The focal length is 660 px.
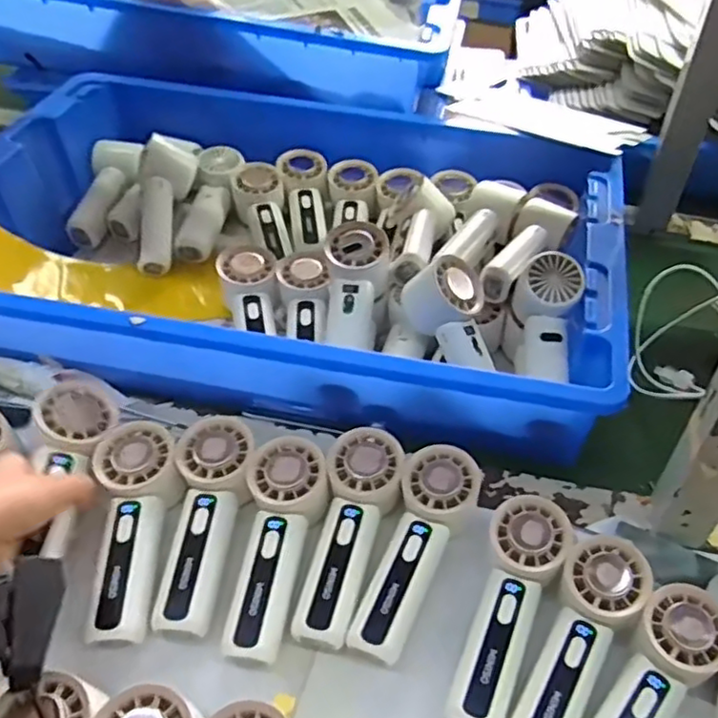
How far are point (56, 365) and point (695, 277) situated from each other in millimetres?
633

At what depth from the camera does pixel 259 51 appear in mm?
856

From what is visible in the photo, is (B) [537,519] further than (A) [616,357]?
No

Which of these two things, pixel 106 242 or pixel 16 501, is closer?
pixel 16 501

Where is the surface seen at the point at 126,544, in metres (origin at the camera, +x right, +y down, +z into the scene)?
(-0.161, 0.132, 0.476)

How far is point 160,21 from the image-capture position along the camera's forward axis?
34.18 inches

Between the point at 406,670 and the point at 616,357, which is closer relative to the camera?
the point at 406,670

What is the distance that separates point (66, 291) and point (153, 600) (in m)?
0.371

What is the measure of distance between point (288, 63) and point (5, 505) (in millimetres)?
642

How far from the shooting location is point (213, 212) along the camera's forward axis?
78.4 cm

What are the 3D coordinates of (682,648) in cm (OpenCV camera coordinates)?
(20.9, 18.8, 39.5)

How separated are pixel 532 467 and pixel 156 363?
1.128 feet

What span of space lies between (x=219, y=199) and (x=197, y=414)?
296 millimetres

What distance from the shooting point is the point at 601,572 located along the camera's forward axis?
42.3 centimetres

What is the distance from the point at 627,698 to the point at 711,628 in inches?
2.91

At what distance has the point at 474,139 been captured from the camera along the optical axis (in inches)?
31.14

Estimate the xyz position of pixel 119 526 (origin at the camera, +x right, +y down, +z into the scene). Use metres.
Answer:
(-0.167, 0.120, 0.483)

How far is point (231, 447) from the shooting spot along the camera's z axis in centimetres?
51.0

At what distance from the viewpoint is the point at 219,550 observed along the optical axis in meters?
0.480

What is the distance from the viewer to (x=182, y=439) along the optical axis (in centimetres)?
51.6

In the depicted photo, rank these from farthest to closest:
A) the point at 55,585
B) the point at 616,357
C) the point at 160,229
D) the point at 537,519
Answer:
the point at 160,229 → the point at 616,357 → the point at 537,519 → the point at 55,585

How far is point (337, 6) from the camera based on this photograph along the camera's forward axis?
111.0 cm

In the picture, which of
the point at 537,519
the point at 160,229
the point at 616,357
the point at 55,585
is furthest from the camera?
the point at 160,229
